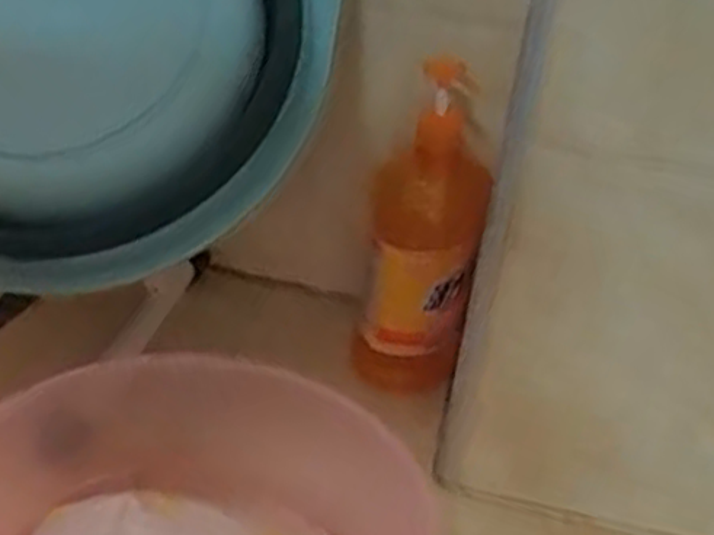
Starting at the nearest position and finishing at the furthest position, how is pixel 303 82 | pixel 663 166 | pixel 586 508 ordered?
pixel 663 166
pixel 303 82
pixel 586 508

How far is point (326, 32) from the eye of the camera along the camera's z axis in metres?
0.65

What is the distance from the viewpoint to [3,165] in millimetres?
704

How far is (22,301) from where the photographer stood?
68.5cm

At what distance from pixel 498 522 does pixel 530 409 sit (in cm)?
9.1

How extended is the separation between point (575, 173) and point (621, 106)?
0.352 feet

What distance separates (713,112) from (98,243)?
0.41 meters

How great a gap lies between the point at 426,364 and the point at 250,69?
289 mm

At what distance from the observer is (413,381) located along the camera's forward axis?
2.763ft

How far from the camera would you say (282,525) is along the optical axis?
2.116 feet

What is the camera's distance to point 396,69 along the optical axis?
0.80 metres

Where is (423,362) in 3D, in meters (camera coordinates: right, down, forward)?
(0.056, 0.080, 0.821)

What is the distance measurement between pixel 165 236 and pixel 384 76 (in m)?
0.25

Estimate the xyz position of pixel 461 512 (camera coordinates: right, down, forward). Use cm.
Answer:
(7.8, 18.3, 73.1)

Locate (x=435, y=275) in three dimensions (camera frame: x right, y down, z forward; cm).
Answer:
(6.3, 0.6, 78.2)

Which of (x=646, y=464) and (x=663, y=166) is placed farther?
(x=646, y=464)

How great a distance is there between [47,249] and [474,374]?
310 mm

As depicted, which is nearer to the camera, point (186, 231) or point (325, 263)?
point (186, 231)

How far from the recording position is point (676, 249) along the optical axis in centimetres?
67.1

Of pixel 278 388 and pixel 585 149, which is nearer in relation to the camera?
pixel 585 149

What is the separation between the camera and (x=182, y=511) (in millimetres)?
638

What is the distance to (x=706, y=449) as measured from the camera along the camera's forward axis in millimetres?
695

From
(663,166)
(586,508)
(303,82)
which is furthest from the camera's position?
(586,508)
